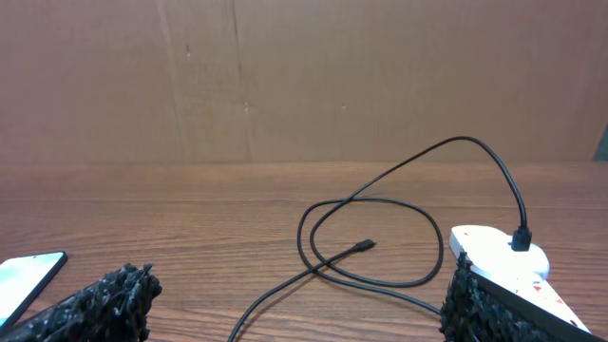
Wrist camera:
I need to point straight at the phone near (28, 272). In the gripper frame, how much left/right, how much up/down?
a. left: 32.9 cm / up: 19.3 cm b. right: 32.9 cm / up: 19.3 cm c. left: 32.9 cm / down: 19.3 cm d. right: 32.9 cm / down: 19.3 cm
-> c
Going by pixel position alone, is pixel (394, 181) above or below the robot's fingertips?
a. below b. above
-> b
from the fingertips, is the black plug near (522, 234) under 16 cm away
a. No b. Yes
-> a
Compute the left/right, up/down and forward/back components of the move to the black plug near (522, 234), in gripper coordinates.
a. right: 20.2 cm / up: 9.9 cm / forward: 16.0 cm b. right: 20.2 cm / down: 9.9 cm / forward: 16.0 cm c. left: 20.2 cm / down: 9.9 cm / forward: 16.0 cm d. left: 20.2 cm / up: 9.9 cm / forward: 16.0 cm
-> b
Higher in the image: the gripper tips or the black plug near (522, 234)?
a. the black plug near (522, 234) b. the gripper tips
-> a
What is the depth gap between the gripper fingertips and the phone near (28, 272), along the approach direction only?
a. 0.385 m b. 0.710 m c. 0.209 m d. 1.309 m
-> c
